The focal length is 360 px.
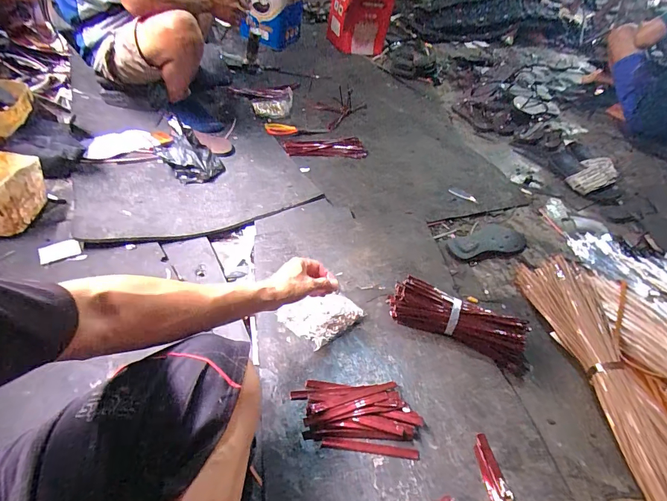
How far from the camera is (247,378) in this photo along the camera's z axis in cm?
43.0

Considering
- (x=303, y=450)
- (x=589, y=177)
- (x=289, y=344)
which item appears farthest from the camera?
(x=589, y=177)

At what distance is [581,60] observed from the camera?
2.12 meters

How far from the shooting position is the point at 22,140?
37.47 inches

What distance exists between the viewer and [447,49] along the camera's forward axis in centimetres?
201.4

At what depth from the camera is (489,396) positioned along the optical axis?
615 millimetres

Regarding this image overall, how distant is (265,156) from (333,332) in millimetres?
700

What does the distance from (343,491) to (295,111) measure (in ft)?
4.14

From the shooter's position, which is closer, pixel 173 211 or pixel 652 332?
pixel 652 332

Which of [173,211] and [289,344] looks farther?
[173,211]

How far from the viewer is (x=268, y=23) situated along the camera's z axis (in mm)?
1640

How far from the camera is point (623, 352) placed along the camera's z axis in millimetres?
697

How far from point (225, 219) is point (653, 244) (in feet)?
3.84

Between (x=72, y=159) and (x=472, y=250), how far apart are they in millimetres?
1058

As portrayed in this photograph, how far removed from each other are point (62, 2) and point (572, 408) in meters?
1.57

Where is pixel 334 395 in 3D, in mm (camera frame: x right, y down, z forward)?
(1, 233, 583)

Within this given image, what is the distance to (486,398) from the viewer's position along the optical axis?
0.61 m

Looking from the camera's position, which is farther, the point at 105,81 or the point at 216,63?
the point at 216,63

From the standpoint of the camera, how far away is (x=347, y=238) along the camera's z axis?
0.88 metres

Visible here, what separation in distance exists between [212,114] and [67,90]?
0.46 metres

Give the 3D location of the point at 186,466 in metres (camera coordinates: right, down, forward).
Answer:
(-0.154, 0.227, 0.380)

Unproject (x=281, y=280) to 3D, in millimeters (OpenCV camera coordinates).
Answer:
(-80, 46, 554)

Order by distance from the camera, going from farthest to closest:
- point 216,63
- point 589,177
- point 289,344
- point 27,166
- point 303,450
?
point 216,63 > point 589,177 > point 27,166 > point 289,344 > point 303,450
